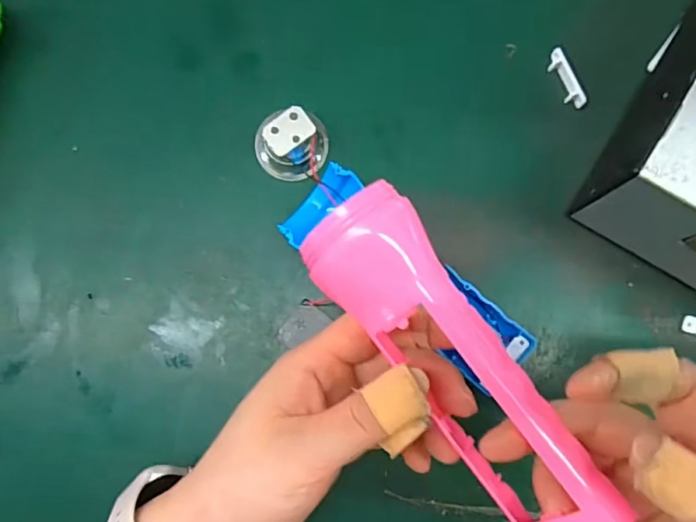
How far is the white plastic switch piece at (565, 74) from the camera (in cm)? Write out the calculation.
Edge pixels: (551, 51), (581, 109)
Actual size ≈ 3.9 cm
Apparent size = √((581 − 551)² + (109 − 51)²) = 65 px
Focal length ≈ 530 px
Distance = focal length × actual size ÷ apparent size = 530 × 3.9 ÷ 65 = 31.8 cm
